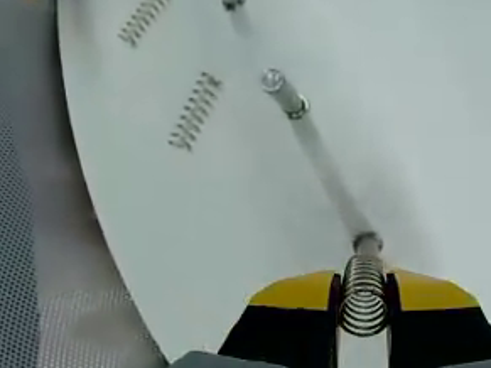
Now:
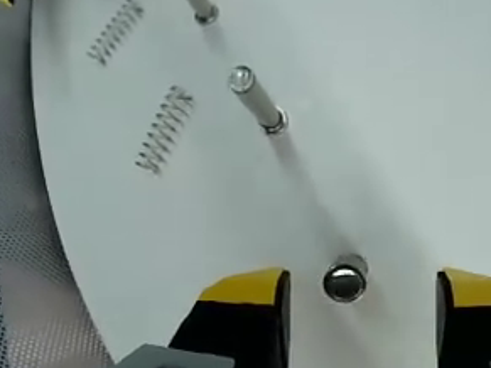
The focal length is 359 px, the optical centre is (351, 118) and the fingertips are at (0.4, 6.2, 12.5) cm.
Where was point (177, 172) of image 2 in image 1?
[207, 151]
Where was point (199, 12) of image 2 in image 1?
out of view
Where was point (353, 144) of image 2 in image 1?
[370, 132]
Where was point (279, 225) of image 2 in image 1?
[299, 204]
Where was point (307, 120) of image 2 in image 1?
[329, 107]
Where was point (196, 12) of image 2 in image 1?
out of view
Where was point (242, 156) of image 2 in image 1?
[266, 139]
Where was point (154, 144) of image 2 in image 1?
[187, 125]
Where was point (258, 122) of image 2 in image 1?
[282, 109]
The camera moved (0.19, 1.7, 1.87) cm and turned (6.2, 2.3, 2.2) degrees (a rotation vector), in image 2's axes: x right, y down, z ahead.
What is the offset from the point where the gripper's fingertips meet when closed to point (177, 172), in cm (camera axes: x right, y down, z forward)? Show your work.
Match in image 1: (207, 151)
Lens distortion: too large to triangulate
Depth ≈ 18.9 cm
Right of the camera ≈ -10.1 cm
Down from the camera ≈ 3.2 cm
Offset = (right, down, depth) − fingertips = (-10.1, 3.2, 18.9) − (0.4, 6.2, 12.5) = (-10.5, -3.0, 6.4) cm
Would closing now pinch that exact spot? no
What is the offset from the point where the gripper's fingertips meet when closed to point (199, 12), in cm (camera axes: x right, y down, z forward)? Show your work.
Match in image 1: out of view, so can't triangulate
Depth ≈ 21.2 cm
Right of the camera ≈ -9.8 cm
Down from the camera ≈ -6.9 cm
Offset = (right, down, depth) − fingertips = (-9.8, -6.9, 21.2) − (0.4, 6.2, 12.5) = (-10.2, -13.1, 8.7) cm
Would closing now pinch that exact spot? no
